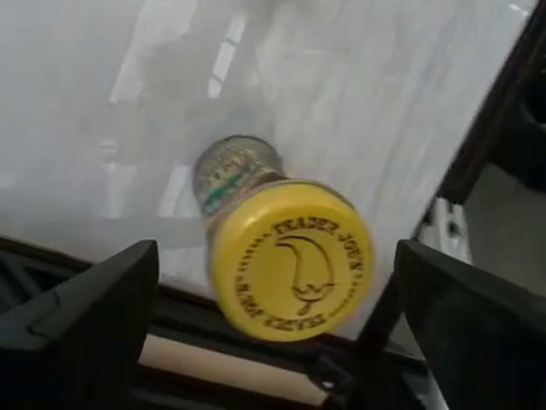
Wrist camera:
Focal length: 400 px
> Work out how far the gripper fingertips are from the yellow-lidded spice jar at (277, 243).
0.7 cm
